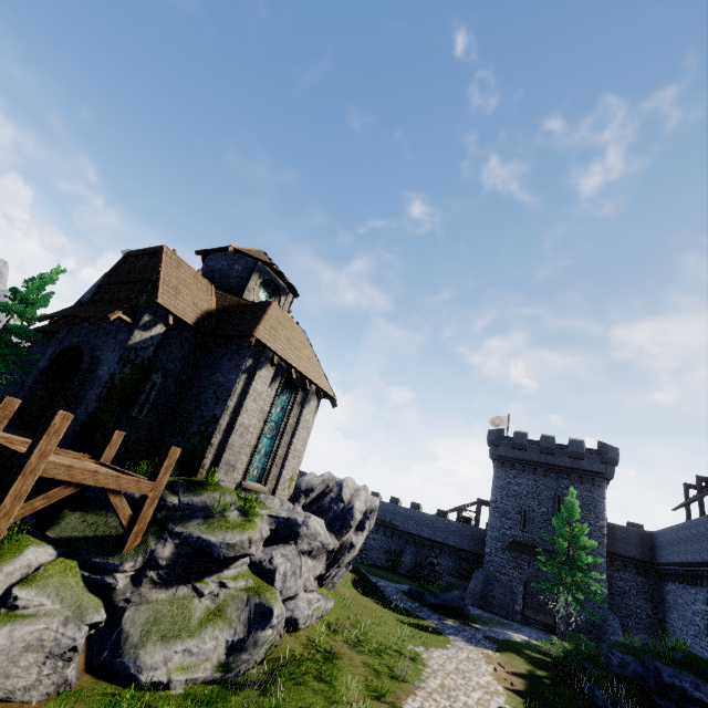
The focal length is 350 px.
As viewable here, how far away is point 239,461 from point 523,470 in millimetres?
32450

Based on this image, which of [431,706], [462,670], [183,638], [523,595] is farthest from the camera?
[523,595]

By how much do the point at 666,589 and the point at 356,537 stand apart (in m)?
29.9

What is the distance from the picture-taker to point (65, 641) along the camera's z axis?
7.18 m

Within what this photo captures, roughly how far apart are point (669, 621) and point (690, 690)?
2004 centimetres

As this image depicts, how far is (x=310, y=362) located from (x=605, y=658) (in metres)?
22.0

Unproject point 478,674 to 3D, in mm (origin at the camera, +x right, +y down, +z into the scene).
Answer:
(5411, 13924, 15391)

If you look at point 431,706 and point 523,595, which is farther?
point 523,595

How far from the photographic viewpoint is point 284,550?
12.6m

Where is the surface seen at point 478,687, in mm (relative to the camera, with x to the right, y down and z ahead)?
(4842, 12977, 13773)

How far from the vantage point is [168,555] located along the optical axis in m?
9.56

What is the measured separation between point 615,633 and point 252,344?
1455 inches

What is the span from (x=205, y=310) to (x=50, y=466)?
32.8 feet

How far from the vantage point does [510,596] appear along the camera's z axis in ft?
107

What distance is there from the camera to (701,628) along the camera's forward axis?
22406mm

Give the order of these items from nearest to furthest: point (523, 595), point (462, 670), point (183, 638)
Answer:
point (183, 638) < point (462, 670) < point (523, 595)

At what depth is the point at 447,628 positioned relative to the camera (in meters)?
21.2

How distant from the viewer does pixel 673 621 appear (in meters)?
27.5

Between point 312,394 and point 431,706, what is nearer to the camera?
point 431,706

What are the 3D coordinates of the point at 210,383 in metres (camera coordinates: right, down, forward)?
(-5.99, 1.23, 14.80)

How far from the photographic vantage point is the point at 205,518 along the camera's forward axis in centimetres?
1064

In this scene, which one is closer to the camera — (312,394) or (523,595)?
(312,394)

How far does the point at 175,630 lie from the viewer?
8.87 meters
